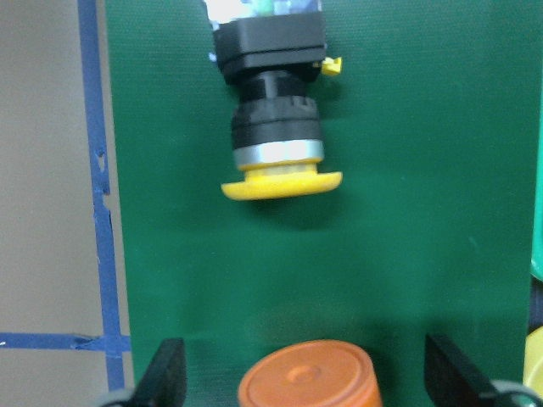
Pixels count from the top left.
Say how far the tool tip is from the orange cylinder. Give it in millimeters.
28
